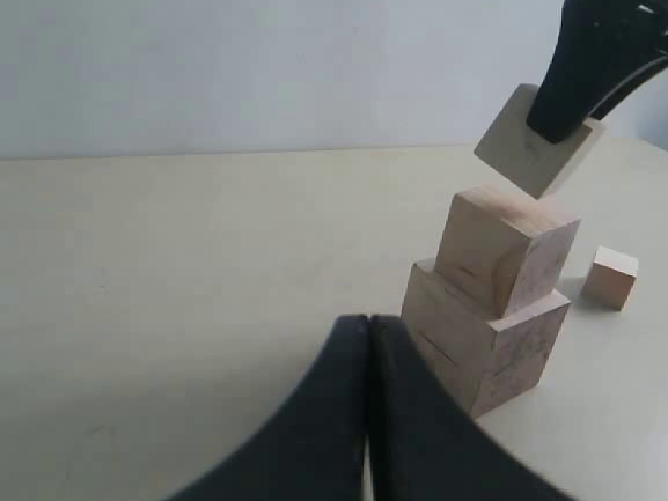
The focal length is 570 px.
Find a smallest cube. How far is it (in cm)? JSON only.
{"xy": [614, 273], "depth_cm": 52.2}
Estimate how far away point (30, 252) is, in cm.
47.7
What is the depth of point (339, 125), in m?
0.791
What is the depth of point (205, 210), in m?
0.586
